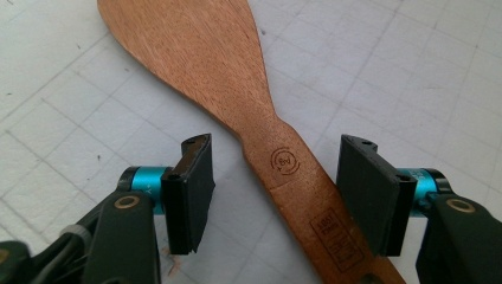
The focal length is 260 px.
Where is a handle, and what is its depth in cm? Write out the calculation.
Location: (298, 185)
Endpoints: (290, 228), (338, 194)
Span in the image = sqrt((338 - 290)^2 + (228 - 194)^2) = 59 px
Actual span ≈ 2.1 cm
Depth = focal length * actual span / span in the image = 260 * 2.1 / 59 = 9.3 cm
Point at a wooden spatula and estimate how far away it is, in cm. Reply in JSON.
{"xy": [191, 38], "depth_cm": 12.3}
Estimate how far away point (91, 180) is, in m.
0.108
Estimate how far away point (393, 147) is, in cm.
11.8
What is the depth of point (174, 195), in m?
0.065
